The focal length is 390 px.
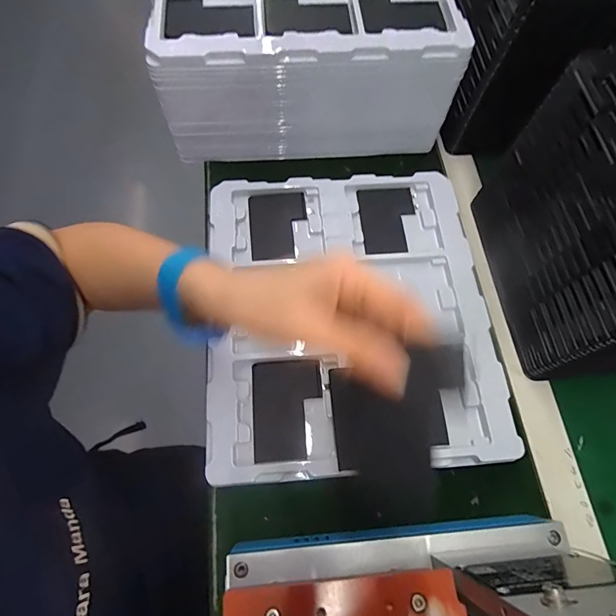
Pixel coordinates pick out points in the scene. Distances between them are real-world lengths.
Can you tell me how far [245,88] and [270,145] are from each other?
0.083 metres

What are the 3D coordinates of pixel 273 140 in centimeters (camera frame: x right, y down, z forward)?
(-4.1, -20.0, 46.6)

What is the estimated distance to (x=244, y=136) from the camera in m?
0.454

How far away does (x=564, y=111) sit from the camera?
1.048 feet

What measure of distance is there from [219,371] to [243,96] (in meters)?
0.282

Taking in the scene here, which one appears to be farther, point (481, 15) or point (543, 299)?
point (481, 15)

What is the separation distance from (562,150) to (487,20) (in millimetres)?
172

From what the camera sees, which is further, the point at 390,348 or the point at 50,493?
the point at 50,493

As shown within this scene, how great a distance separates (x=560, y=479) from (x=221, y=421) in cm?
31.3

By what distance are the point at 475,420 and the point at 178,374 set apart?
334 mm

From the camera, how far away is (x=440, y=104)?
43.6 centimetres

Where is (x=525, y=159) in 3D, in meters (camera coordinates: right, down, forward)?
(0.206, -0.141, 0.369)

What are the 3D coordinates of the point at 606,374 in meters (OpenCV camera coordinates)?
(0.307, 0.068, 0.401)

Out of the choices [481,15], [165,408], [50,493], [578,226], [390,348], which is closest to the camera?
[390,348]

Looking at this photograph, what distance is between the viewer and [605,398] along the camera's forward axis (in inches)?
15.45

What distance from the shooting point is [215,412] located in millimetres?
353

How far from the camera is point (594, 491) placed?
35.4 centimetres

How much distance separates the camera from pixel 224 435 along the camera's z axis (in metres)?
0.346

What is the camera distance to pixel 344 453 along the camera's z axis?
34.6cm

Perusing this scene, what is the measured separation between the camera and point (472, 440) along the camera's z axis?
1.159 feet

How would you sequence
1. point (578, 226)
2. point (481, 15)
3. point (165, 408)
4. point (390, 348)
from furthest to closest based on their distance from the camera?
point (165, 408)
point (481, 15)
point (578, 226)
point (390, 348)

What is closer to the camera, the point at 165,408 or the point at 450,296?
the point at 450,296

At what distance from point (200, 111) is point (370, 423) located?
365mm
